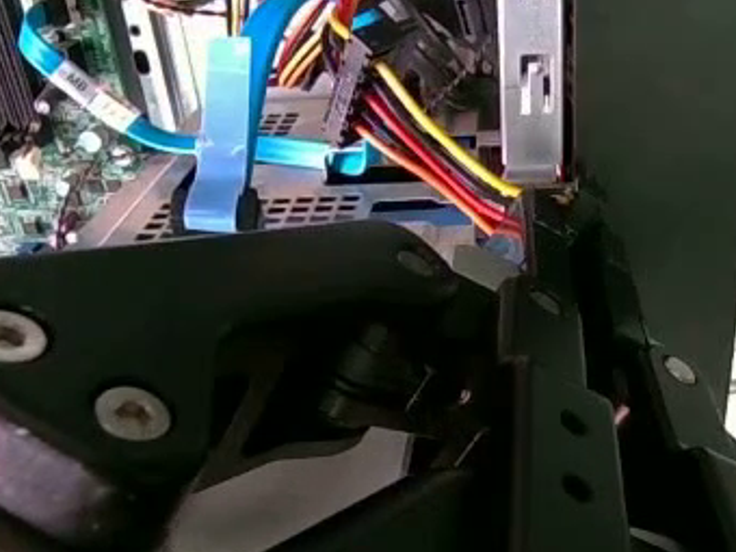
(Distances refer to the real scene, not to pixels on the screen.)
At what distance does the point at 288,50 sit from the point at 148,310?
0.19 meters

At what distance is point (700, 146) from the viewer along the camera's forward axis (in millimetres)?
157

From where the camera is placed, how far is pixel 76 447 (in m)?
0.07

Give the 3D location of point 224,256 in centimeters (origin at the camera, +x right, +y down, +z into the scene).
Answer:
(-1.6, -0.2, 9.8)

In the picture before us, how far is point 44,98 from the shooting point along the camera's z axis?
1.082 ft

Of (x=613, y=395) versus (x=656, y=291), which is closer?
(x=613, y=395)

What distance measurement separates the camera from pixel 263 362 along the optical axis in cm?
9.8

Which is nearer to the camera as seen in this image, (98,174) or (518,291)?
(518,291)

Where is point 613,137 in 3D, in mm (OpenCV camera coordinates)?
(46, -26, 159)

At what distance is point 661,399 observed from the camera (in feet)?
0.36

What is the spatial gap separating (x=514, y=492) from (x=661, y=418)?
0.129 feet

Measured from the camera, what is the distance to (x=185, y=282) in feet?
0.30

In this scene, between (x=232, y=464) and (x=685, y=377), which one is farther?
(x=685, y=377)

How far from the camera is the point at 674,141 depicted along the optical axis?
157mm

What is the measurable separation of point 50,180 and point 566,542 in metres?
0.32

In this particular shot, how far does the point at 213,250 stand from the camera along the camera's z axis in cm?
9.9

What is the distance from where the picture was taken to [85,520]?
0.232 ft

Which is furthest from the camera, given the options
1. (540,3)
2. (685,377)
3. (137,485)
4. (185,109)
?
(185,109)

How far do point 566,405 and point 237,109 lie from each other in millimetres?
81

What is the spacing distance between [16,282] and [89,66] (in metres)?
0.27

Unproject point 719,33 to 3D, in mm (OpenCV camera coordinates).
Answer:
(62, -43, 146)

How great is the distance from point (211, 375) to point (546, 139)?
103 millimetres

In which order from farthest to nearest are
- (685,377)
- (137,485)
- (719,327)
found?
(719,327) > (685,377) > (137,485)
